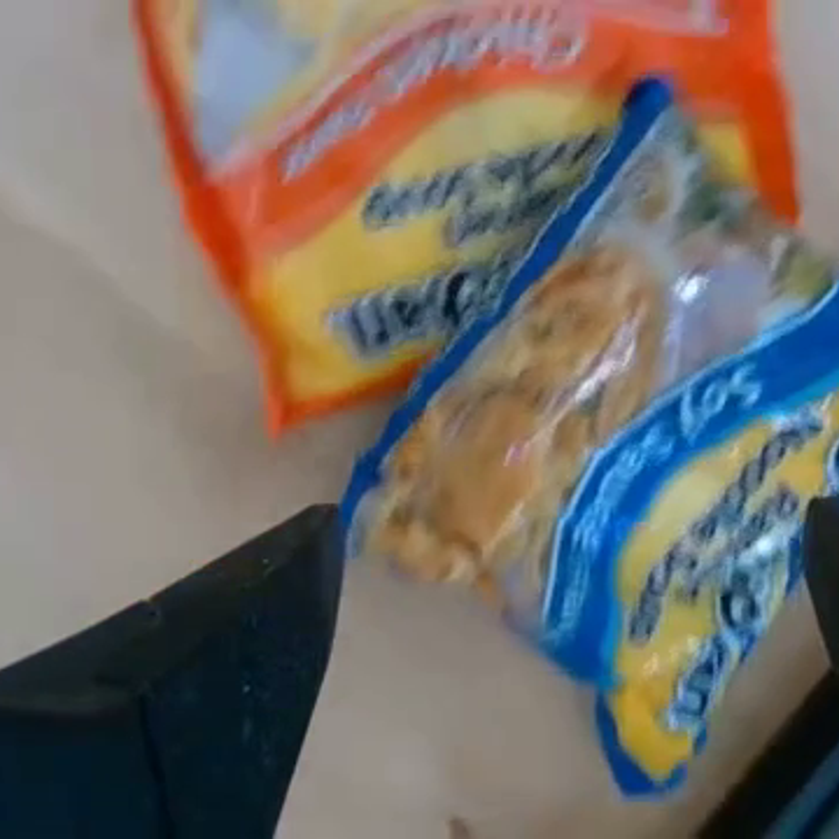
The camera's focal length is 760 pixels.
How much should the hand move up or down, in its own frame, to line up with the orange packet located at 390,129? 0.057 m up
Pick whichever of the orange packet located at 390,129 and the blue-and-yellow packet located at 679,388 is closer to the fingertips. blue-and-yellow packet
